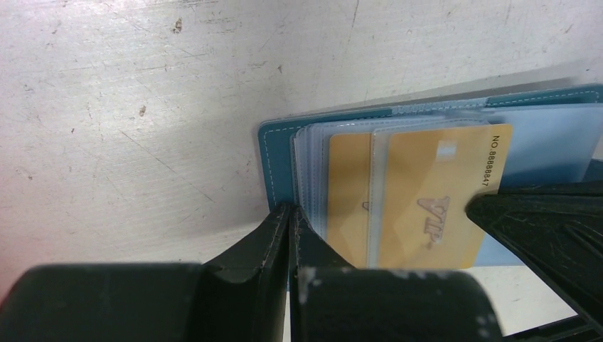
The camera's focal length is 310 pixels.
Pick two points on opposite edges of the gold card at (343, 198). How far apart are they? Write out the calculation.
Physical size ≈ 1.9 cm
Edge pixels: (328, 198), (368, 200)
Apparent size = √((368 − 328)² + (200 − 198)²) = 40 px
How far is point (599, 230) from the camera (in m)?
0.118
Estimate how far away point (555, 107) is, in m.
0.138
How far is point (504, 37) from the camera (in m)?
0.133
